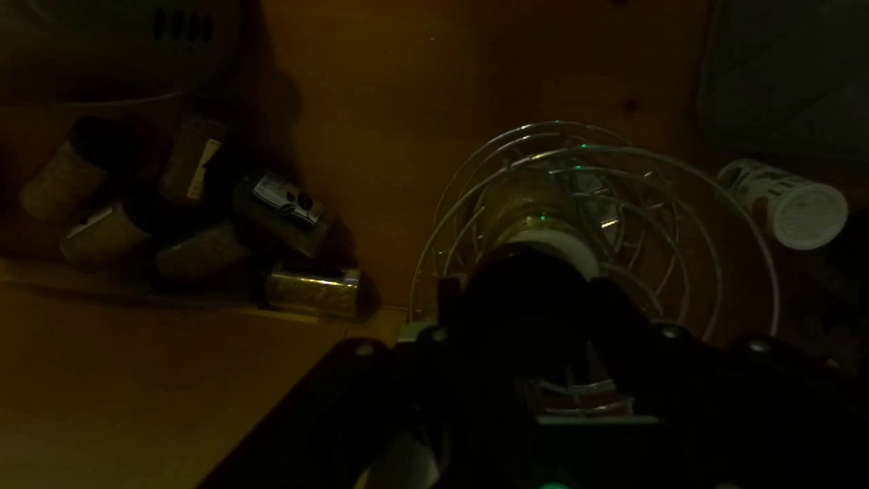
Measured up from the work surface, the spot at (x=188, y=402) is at 14.1 centimetres.
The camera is 39.4 centimetres above the work surface.
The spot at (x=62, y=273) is 2.0 centimetres above the work surface.
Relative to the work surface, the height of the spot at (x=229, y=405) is 13.9 centimetres.
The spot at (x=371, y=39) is 0.0 centimetres above the work surface.
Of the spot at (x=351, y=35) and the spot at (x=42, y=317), the spot at (x=42, y=317) is higher.
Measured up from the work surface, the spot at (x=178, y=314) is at 5.2 centimetres.
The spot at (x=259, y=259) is 2.2 centimetres above the work surface.
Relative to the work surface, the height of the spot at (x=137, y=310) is 5.5 centimetres.
